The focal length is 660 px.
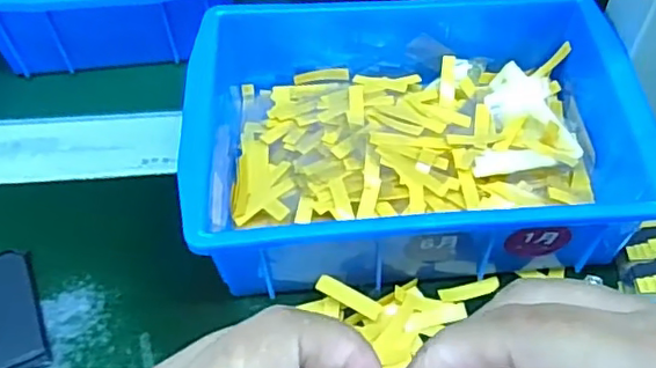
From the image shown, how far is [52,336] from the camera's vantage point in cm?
30.3

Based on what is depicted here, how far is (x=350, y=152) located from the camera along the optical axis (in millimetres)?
315

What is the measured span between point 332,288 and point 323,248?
0.03 m

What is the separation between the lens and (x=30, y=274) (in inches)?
12.51

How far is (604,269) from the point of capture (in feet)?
0.98

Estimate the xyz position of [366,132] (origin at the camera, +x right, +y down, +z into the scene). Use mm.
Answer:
(21, -26, 321)

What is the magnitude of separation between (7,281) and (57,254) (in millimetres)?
22

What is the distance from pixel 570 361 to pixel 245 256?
0.540 ft

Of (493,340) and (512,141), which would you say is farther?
(512,141)

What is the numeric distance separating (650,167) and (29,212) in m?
0.28

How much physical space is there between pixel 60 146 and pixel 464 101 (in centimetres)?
21.2

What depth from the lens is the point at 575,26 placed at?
1.068ft

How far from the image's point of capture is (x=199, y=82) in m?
0.30

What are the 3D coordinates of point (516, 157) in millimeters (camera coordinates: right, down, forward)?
(93, -13, 310)

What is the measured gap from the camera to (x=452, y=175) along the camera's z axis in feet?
1.02

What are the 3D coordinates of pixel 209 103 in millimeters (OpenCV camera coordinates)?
(-49, -36, 292)

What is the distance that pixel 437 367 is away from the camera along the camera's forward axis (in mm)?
175

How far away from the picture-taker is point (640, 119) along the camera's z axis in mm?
272
